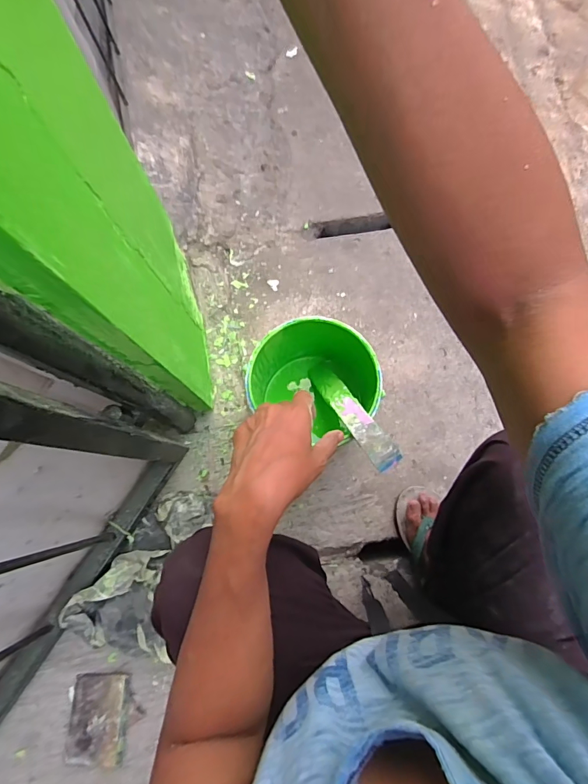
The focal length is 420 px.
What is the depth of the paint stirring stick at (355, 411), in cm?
59.9
